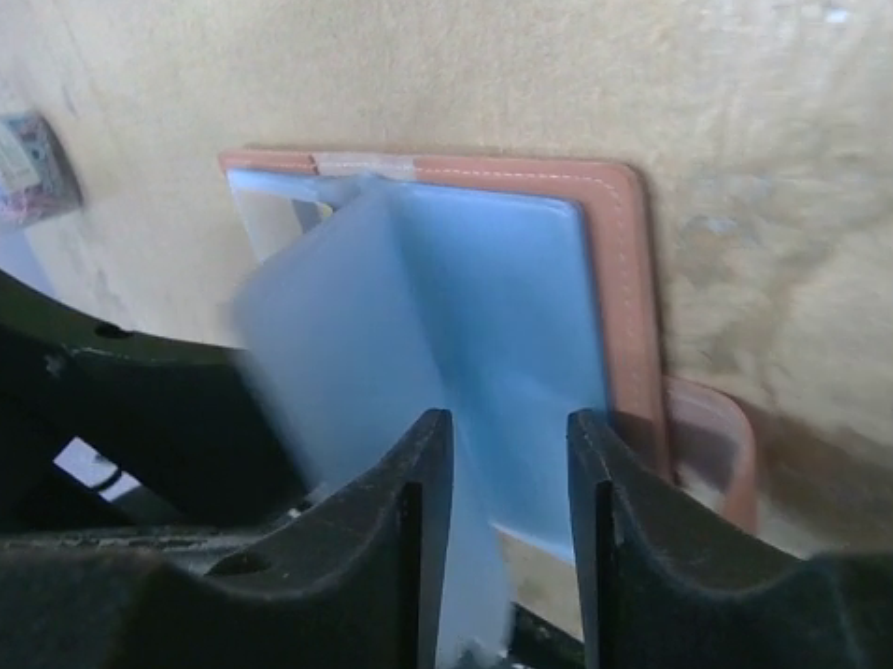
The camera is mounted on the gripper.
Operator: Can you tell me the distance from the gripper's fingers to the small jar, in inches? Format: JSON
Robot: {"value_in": 14.2}
